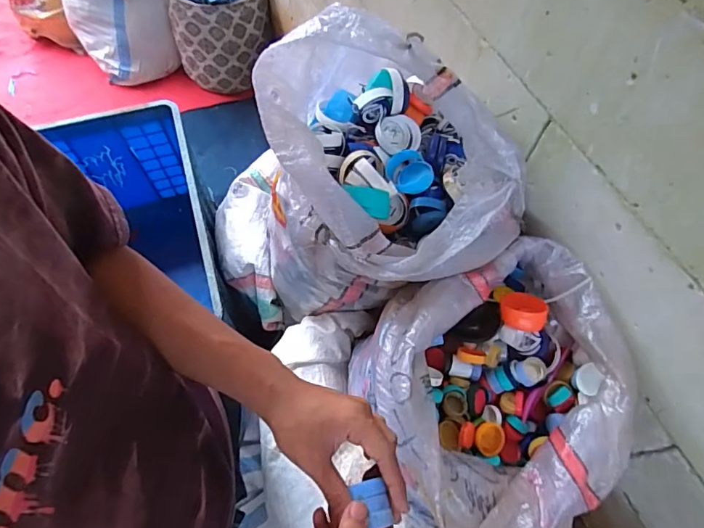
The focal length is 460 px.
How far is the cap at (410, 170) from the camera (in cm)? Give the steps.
Endpoints: (395, 153), (425, 192)
Physical size: about 7.3 cm
Size in pixels = sqrt((425 - 395)^2 + (192 - 153)^2) = 49 px
Depth = focal length * physical size / size in pixels = 460 * 7.3 / 49 = 68.5 cm
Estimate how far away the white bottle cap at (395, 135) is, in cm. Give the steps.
Endpoints: (375, 135), (421, 135)
Physical size: about 7.1 cm
Size in pixels = 421 - 375 = 46 px
Depth = focal length * physical size / size in pixels = 460 * 7.1 / 46 = 71.0 cm
